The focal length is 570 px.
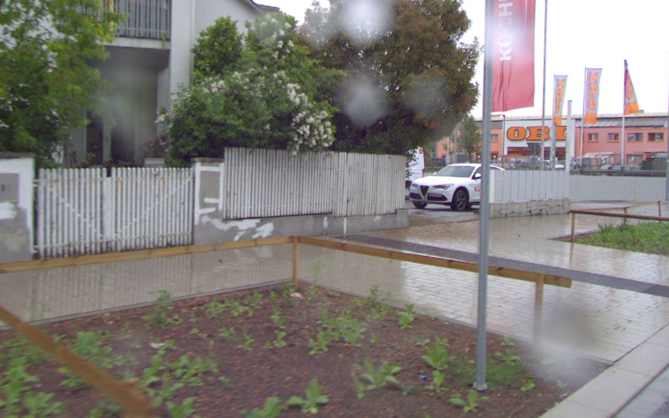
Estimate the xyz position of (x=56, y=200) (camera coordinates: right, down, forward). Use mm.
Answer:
(-3744, -106, 7364)

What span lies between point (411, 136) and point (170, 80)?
544cm

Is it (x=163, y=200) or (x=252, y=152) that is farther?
(x=252, y=152)

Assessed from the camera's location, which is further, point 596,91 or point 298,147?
point 596,91

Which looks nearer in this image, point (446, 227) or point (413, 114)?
point (413, 114)

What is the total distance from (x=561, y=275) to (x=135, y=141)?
10953mm

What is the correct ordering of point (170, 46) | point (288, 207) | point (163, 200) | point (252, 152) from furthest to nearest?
point (170, 46), point (288, 207), point (252, 152), point (163, 200)

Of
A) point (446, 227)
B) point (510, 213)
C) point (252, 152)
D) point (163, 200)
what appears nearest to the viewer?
point (163, 200)

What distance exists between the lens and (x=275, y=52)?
10253mm

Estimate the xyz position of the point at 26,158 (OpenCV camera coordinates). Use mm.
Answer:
(-3948, -610, 6950)

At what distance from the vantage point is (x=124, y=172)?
8.04 meters

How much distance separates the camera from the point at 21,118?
7.34 m

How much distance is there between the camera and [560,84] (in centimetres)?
5292

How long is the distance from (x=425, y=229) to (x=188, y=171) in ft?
18.9

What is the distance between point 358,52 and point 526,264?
6708mm

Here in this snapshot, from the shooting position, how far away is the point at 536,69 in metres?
17.0

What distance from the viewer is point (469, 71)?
11.8 m

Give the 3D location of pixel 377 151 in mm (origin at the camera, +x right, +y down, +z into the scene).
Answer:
(920, -1215, 12715)

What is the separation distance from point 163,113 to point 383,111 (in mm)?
5601

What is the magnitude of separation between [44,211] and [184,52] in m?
5.82

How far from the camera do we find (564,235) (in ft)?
44.6

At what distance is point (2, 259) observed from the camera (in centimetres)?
681

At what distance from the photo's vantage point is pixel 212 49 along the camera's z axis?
11.3 m
